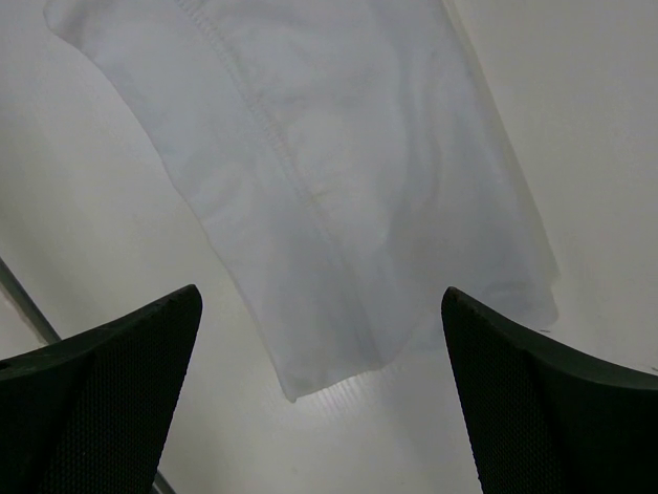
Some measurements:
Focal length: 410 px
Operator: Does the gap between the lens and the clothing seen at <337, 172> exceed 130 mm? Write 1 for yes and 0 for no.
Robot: 1
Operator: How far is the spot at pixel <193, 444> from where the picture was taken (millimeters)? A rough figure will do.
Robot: 352
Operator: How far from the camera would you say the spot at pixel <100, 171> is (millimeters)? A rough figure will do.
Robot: 280
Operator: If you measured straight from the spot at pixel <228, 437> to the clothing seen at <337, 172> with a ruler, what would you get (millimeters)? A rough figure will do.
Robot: 240
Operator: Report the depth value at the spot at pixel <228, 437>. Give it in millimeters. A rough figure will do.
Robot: 343
